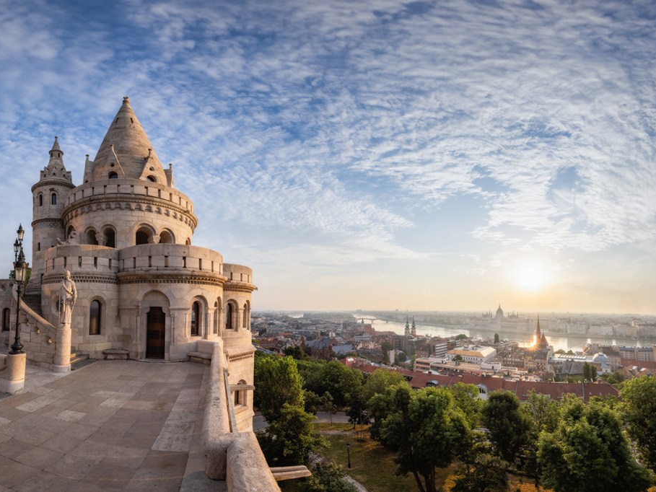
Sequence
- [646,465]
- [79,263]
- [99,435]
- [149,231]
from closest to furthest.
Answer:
[99,435] → [79,263] → [149,231] → [646,465]

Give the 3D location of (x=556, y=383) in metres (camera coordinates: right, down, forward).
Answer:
(39.05, 23.54, 69.03)

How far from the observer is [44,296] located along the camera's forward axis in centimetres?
2035

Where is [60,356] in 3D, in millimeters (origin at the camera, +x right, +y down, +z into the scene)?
(-10039, 4138, 14786)

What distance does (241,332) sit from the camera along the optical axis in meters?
25.3

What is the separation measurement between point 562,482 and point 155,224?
28.7 metres

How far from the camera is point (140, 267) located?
750 inches

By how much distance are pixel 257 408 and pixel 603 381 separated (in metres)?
62.6

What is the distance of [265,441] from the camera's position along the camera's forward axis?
29018mm

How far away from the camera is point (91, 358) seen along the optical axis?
1777 centimetres

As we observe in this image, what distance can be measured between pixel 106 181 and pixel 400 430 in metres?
27.6

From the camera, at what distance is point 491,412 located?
116 ft

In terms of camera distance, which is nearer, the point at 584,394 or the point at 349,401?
the point at 349,401

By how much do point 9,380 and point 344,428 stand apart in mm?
44138

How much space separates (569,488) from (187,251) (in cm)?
2583

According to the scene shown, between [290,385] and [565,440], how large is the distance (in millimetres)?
20103

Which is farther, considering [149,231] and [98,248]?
[149,231]

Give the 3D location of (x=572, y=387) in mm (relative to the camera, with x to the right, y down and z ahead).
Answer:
(39818, 23145, 65861)

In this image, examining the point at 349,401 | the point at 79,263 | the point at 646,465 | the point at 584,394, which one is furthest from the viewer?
the point at 584,394

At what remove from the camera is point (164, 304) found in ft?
62.1

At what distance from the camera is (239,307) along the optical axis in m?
25.1

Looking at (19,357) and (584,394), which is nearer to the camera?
(19,357)

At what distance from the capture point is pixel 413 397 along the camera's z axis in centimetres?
3223
